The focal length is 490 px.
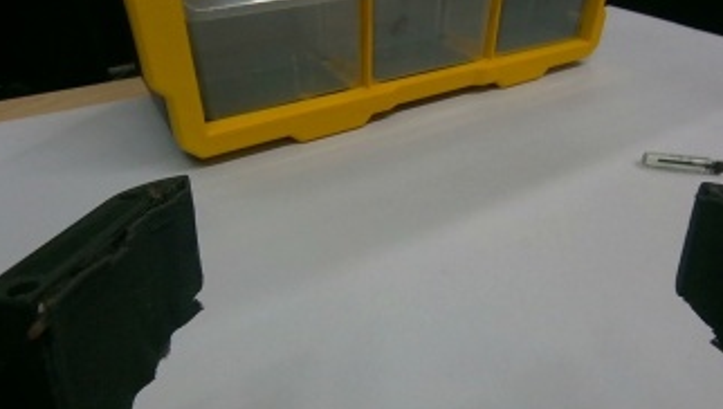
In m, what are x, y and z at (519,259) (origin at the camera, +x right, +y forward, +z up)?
(0.082, 0.247, -0.028)

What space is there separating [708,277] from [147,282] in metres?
0.094

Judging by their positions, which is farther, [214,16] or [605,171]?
[605,171]

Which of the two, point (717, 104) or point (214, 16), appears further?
point (717, 104)

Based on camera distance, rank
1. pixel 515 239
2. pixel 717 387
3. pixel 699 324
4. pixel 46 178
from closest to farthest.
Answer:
pixel 717 387 < pixel 699 324 < pixel 515 239 < pixel 46 178

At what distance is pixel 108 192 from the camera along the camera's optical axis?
296mm

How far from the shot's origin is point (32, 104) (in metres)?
0.395

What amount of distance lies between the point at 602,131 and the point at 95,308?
0.369m

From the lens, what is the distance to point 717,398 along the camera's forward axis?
185 millimetres

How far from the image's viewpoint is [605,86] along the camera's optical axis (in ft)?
1.393

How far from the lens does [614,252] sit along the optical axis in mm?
251

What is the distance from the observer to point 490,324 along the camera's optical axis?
21.5 cm

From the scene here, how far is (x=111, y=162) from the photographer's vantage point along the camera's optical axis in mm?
322

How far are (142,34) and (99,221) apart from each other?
0.719 feet

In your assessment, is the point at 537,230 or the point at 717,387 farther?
the point at 537,230

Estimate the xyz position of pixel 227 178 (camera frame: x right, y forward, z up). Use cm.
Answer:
(-8.2, 30.8, 1.6)

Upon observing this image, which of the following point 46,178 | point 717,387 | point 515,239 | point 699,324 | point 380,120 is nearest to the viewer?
point 717,387

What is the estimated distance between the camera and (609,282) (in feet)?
0.769

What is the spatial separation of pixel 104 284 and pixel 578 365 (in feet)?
0.617

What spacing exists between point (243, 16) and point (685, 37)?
0.524m

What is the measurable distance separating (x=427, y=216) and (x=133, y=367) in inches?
8.41

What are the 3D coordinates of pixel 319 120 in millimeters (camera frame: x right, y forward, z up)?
(-28, 338, 58)

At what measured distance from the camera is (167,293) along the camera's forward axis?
0.271 ft
